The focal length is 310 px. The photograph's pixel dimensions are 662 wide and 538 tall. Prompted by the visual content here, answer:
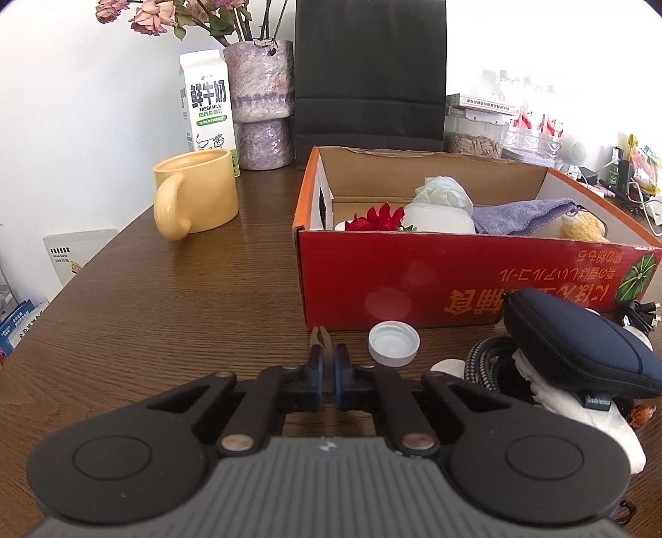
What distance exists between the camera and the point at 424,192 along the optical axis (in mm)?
275

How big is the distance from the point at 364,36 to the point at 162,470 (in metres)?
0.551

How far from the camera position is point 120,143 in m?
0.578

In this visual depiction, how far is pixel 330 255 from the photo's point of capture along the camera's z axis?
15.6 centimetres

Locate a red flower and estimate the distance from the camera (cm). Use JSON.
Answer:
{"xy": [379, 218], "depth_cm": 20.7}

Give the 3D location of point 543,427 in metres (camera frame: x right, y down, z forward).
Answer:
(0.051, 0.036, 0.054)

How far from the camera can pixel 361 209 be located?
1.145ft

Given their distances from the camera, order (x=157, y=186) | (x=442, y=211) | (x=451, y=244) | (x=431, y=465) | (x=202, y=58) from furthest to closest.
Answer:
(x=202, y=58) → (x=157, y=186) → (x=442, y=211) → (x=451, y=244) → (x=431, y=465)

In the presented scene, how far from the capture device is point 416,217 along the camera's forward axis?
0.233 metres

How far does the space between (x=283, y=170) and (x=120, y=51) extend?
1.754 feet

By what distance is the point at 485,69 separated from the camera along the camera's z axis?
1.542 feet

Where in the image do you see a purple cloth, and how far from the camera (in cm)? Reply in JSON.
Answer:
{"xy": [526, 215], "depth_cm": 21.9}

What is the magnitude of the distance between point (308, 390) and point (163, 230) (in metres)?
0.238

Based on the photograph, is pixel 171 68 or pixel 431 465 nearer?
pixel 431 465

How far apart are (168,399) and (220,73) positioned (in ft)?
1.605

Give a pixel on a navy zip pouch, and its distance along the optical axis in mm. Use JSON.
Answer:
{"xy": [579, 348], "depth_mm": 89}

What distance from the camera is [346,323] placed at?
0.610ft

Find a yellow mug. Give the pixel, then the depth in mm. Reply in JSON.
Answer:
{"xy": [195, 195], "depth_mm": 290}

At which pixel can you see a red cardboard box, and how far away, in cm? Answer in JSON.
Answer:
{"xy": [414, 282], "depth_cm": 16.5}

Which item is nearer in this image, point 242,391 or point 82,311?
point 242,391

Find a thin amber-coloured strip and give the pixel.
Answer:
(327, 355)

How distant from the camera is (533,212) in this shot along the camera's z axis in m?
0.214

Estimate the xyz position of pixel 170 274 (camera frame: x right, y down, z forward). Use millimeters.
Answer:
(-142, -2, 250)
